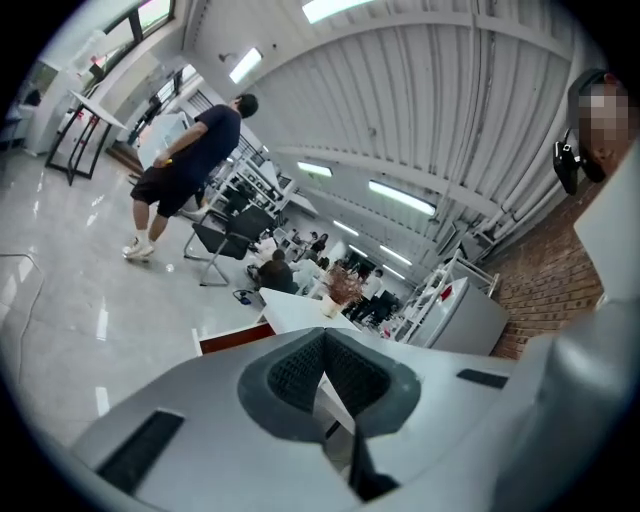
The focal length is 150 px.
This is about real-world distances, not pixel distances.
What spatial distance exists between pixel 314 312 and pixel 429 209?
2.36 metres

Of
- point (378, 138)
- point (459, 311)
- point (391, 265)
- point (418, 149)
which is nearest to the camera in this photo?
point (459, 311)

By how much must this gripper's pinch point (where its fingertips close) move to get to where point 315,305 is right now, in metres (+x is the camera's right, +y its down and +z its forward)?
(-0.043, 0.213, 0.649)

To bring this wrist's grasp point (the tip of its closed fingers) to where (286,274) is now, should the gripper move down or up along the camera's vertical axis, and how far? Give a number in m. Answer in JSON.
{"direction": "down", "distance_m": 0.208}

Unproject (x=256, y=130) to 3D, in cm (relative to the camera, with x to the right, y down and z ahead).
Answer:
(-200.6, -377.5, 364.5)

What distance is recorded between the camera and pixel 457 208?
2.02 metres

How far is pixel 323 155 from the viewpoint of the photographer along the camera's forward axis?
3.04 metres

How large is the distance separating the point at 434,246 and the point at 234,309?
438.6 cm

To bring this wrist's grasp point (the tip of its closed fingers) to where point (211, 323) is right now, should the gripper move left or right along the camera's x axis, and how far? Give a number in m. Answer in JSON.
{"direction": "left", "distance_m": 0.921}

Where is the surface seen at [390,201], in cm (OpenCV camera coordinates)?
(160.5, -124.3, 329.6)

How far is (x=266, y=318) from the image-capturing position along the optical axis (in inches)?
20.88

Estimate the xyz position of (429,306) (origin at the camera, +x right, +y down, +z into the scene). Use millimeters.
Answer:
(1211, 594, 1458)

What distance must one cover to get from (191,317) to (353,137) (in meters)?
3.27

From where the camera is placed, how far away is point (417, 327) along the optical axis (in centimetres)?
144.8

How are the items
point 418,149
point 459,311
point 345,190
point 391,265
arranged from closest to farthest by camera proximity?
point 459,311
point 418,149
point 345,190
point 391,265

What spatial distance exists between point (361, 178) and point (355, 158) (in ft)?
2.31

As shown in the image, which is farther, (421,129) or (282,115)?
(282,115)

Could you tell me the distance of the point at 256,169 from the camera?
3972 mm

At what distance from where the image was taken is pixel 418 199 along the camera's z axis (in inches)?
80.86

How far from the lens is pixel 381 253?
5.30m

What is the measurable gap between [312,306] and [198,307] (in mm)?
1086

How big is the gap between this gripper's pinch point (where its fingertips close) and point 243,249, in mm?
1749

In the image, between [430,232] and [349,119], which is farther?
[430,232]

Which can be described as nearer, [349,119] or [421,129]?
[421,129]

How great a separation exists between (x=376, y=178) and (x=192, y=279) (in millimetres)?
3480

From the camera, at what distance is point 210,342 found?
1.328 feet

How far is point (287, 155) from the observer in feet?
13.57
